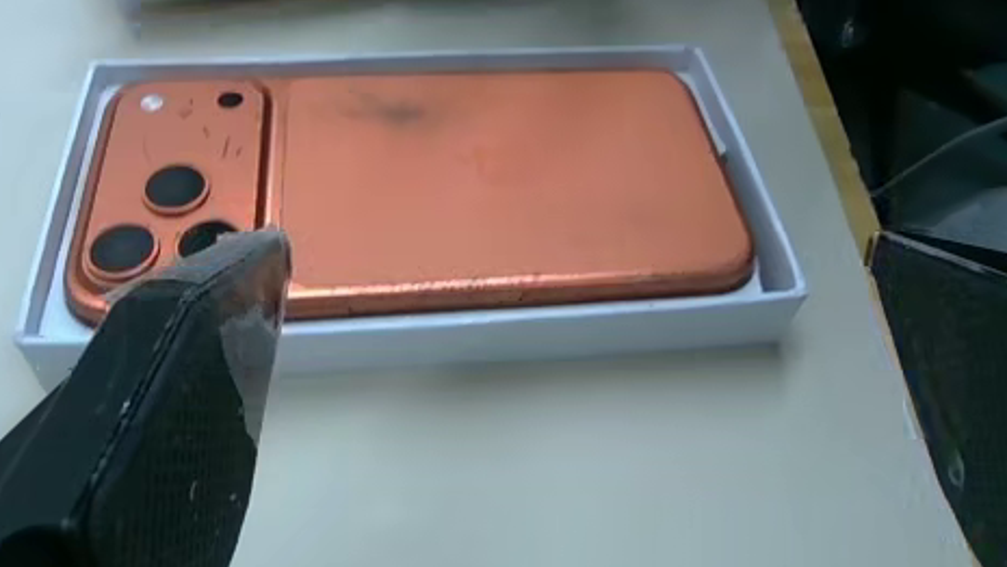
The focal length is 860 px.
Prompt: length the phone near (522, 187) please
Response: 0.161 metres

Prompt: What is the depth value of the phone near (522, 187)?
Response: 0.217 metres

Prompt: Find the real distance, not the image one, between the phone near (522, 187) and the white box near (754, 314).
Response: 0.064 metres

